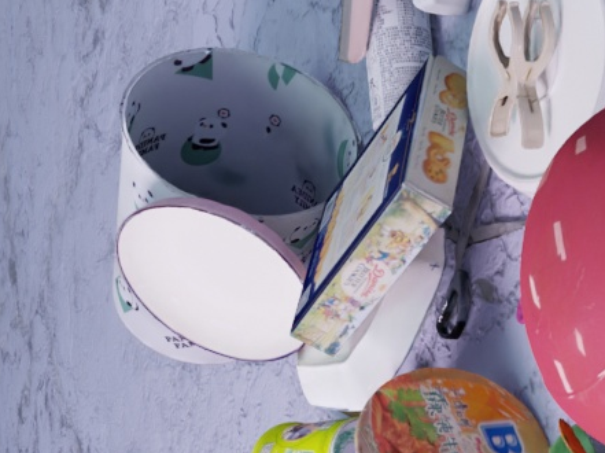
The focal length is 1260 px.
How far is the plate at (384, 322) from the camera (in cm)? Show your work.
Endpoints: (299, 386), (446, 256)
Real size ≈ 16.6 cm
Size in the image = sqrt((446 - 299)^2 + (386 - 256)^2) = 196 px
Distance from the camera = focal length * real size / size in the image = 1260 * 16.6 / 196 = 106.7 cm
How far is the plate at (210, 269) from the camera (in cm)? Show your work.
Endpoints: (117, 240), (301, 344)
Real size ≈ 18.8 cm
Size in the image = sqrt((301 - 117)^2 + (344 - 240)^2) = 211 px
Distance from the camera = focal length * real size / size in the image = 1260 * 18.8 / 211 = 112.3 cm
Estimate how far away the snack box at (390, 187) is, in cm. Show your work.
Endpoints: (464, 75), (295, 339)
Real size ≈ 24.6 cm
Size in the image = sqrt((464 - 295)^2 + (339 - 75)^2) = 313 px
Distance from the camera = focal length * real size / size in the image = 1260 * 24.6 / 313 = 99.0 cm
